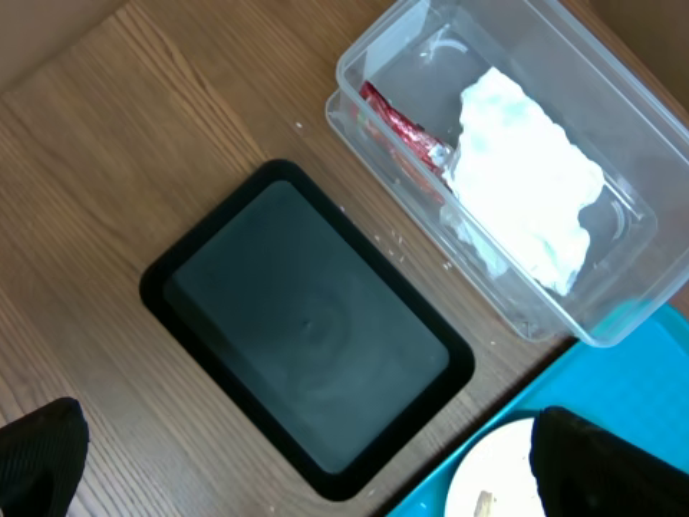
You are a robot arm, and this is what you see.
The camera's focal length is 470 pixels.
i need the depth for the surface at (228,237) roughly 451 millimetres
Is the surface at (234,119) at less than 1000 millimetres from the camera? (Y/N) Y
The surface at (261,145) is how far from the camera? roughly 466 millimetres
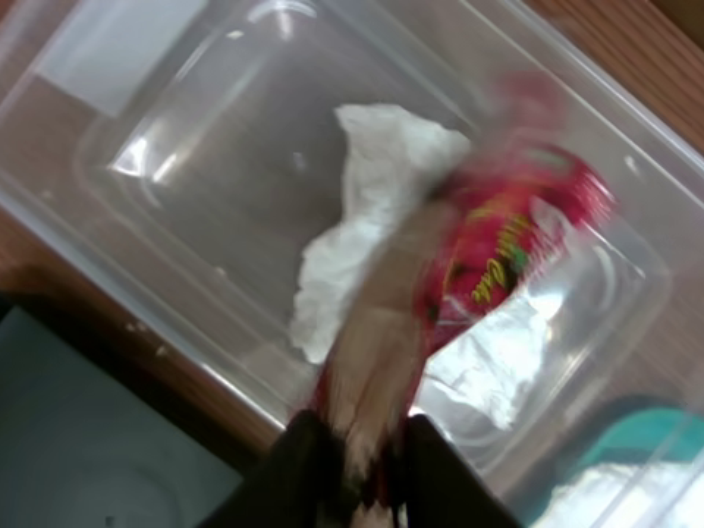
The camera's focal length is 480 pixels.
i need the depth for the surface at (229,477) roughly 290 millimetres
Is the surface at (302,348) at less than 120 millimetres from the camera? (Y/N) N
The surface at (242,429) is how far from the camera? roughly 290 millimetres
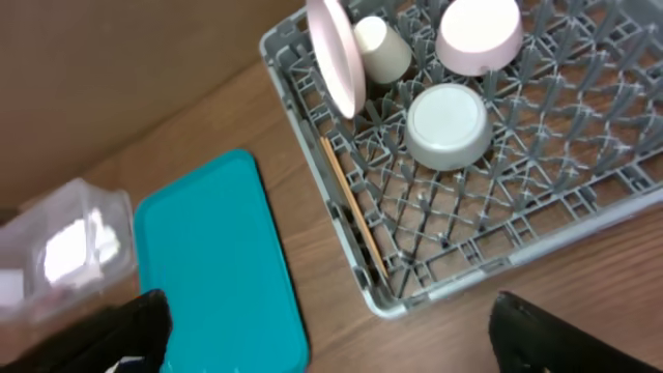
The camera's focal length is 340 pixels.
i need the depth for the surface at (568,90) roughly 458 millimetres
Is the surface at (378,98) at less than 900 millimetres from the camera? (Y/N) Y
The surface at (278,354) is how far from the camera? roughly 519 millimetres
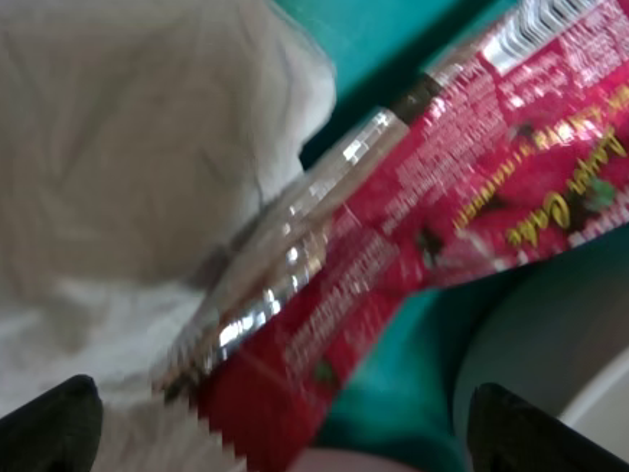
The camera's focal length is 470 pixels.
i need the depth for the surface at (283,228) roughly 109 millimetres
Is the surface at (528,306) at less than 100 millimetres from the camera? (Y/N) N
The surface at (143,147) is how far from the camera? roughly 106 millimetres
